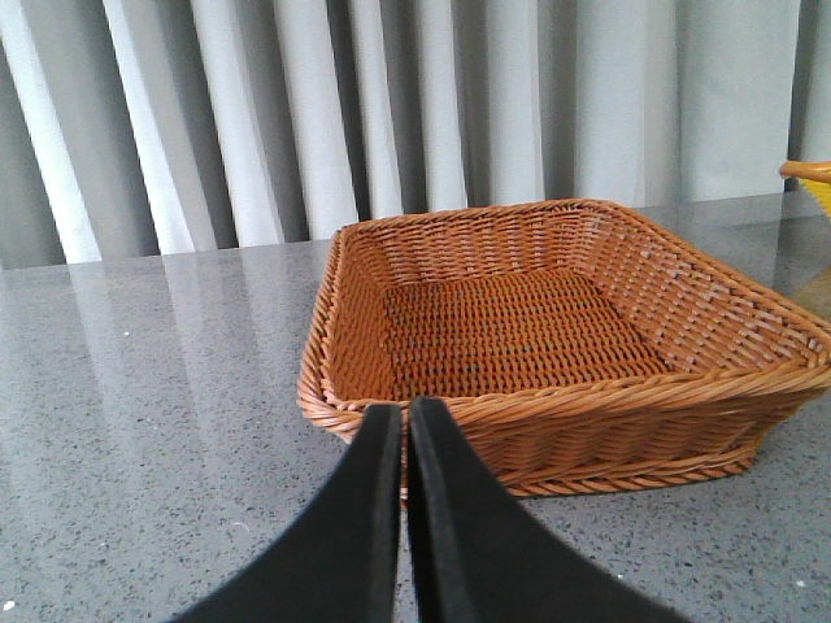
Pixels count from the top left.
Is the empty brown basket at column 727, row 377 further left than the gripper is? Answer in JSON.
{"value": false}
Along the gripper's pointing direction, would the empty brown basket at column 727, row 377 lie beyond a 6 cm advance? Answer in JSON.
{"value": true}
